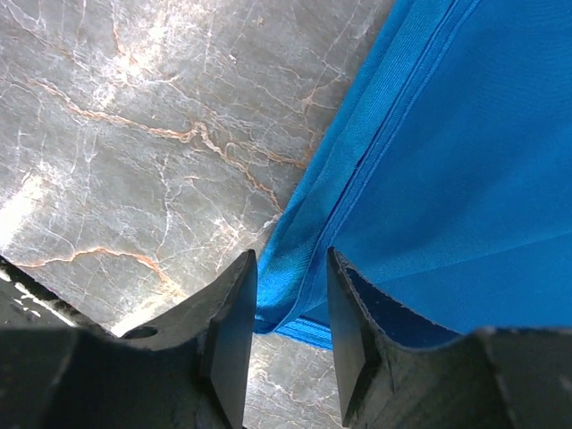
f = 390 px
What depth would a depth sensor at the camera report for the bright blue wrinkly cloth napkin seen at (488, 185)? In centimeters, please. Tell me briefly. The camera is 15.1cm from the bright blue wrinkly cloth napkin seen at (488, 185).
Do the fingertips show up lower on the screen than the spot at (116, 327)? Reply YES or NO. NO.
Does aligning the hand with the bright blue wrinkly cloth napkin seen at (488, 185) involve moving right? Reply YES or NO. YES
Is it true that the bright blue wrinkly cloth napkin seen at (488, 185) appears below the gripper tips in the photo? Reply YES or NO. NO.
